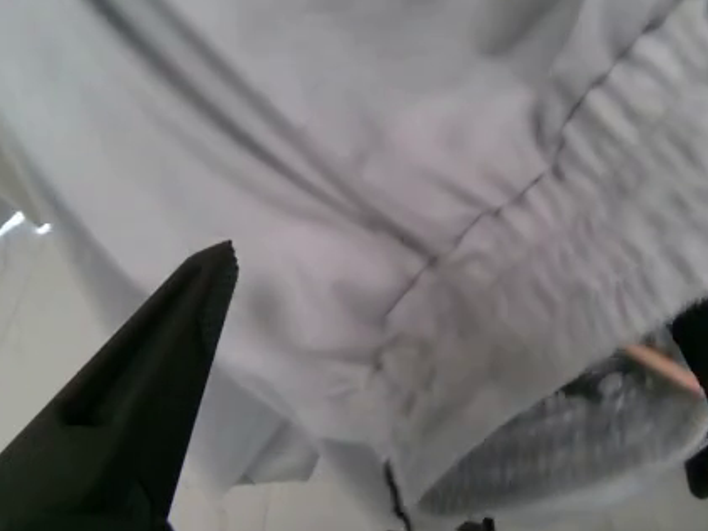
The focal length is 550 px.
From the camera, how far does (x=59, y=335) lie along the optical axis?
150.7 cm

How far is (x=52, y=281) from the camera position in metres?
1.607

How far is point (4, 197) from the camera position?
1.653 m

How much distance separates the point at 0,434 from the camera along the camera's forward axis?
1.372m

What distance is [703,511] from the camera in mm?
1012

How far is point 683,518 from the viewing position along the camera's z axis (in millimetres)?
1016
